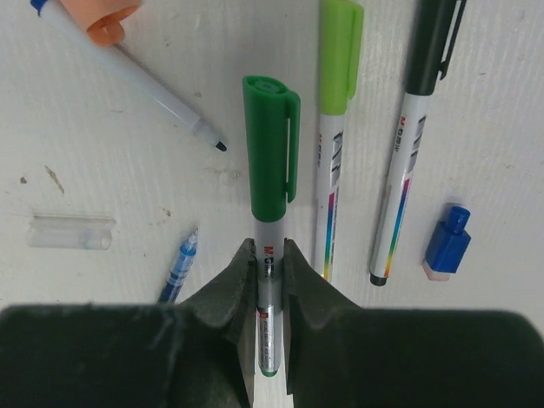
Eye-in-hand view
real distance the point at x=427, y=288 to the point at x=518, y=327: 17.5 cm
depth at the point at x=341, y=197: 16.5 cm
the point at x=341, y=197 / the point at x=481, y=263 distance: 8.9 cm
spatial distance the point at x=137, y=217 to the point at x=171, y=33: 9.0 cm
sensor-to-point at x=427, y=288 distance: 19.1 cm
distance from camera to the point at x=192, y=271: 19.1 cm
camera depth of the point at x=171, y=33: 13.2 cm
the point at x=481, y=263 camera range: 18.1 cm
